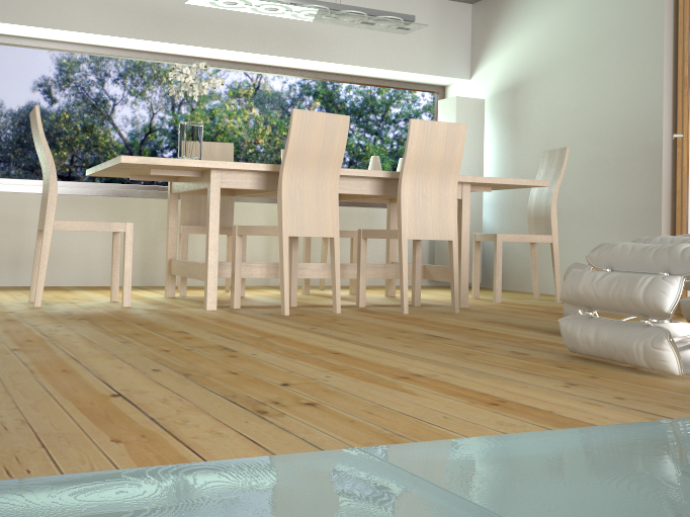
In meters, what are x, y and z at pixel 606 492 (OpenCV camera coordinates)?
(0.41, 0.36, 1.43)

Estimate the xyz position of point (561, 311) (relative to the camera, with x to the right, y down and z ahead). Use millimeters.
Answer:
(1234, 299, 5162)

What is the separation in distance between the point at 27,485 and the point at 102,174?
402 centimetres

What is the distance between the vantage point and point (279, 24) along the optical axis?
690cm

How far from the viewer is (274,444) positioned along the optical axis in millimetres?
1692

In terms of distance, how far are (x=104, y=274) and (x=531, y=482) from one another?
5.29m

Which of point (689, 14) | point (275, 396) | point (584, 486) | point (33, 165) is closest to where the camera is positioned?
point (584, 486)

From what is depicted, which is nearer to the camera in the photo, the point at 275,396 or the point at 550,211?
the point at 275,396

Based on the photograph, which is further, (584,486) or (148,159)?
(148,159)

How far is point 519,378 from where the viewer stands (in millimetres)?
2576

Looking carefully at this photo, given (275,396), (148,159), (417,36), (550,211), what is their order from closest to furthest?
(275,396)
(148,159)
(550,211)
(417,36)

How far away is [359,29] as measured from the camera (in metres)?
7.22

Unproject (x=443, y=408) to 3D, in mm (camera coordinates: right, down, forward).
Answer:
(228, 345, 2101)

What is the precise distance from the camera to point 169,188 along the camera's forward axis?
5.42 m

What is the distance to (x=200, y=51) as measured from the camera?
6765mm

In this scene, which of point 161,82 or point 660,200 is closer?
point 660,200

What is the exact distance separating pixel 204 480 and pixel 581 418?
95 cm

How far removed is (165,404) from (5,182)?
489 centimetres

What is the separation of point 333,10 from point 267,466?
4.16 metres

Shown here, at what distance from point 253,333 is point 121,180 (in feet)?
11.9

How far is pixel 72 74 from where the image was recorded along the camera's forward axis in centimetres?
663

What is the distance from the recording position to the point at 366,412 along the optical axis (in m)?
2.03

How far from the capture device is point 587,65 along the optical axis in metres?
6.41
